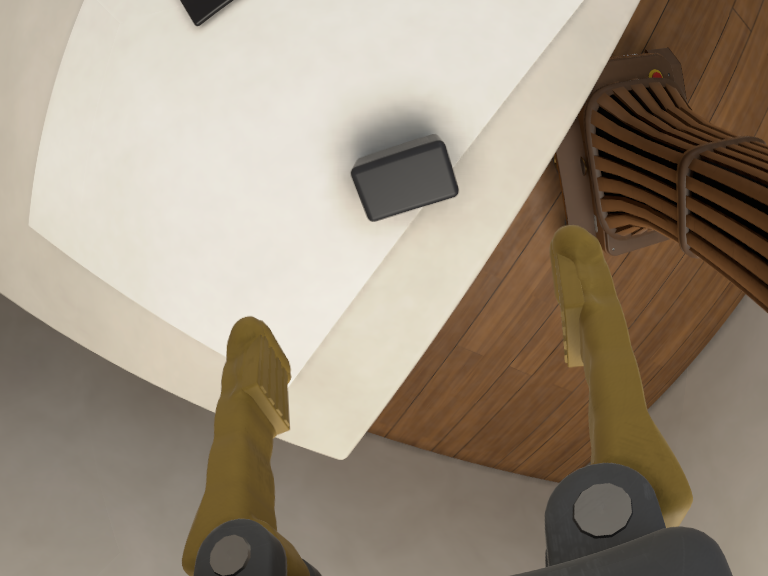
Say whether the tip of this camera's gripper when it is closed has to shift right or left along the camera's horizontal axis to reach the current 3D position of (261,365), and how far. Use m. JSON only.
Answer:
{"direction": "left", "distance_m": 0.047}

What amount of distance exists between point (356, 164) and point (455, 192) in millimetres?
84

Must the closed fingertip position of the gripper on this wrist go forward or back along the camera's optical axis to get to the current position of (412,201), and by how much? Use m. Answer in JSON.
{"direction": "forward", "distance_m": 0.174}

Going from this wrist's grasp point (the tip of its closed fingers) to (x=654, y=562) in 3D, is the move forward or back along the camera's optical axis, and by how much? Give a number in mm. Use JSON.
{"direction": "back", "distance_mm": 108}

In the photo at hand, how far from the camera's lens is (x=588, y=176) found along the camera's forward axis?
921 mm

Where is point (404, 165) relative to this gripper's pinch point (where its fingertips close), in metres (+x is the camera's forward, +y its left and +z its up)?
(0.160, -0.007, 0.102)

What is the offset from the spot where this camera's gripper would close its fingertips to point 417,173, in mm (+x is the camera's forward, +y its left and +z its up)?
(162, -18, 96)

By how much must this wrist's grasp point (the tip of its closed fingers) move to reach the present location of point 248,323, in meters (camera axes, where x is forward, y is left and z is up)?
(-0.005, 0.056, -0.006)

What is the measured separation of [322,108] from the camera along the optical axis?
1.047ft

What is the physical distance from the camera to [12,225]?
14.98 inches

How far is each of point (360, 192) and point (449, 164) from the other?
0.074m

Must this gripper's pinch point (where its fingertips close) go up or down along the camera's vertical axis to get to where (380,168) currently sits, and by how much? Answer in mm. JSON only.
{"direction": "up", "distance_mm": 100}

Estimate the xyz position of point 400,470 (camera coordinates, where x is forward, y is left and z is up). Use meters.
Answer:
(1.517, -0.069, -0.764)

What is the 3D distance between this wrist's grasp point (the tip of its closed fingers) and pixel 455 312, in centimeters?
119.1

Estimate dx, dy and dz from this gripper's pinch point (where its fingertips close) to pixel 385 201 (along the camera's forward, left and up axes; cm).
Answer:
(17.5, 0.8, 7.6)

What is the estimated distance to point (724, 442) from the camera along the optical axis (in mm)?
1072

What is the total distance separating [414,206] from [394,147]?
0.058 meters

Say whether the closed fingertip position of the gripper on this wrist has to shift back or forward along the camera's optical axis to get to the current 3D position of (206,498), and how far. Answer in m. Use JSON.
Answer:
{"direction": "back", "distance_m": 0.062}

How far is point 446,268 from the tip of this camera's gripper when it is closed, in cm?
27.0

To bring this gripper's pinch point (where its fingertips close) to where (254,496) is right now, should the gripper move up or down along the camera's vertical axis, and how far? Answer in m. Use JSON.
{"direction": "down", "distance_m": 0.042}
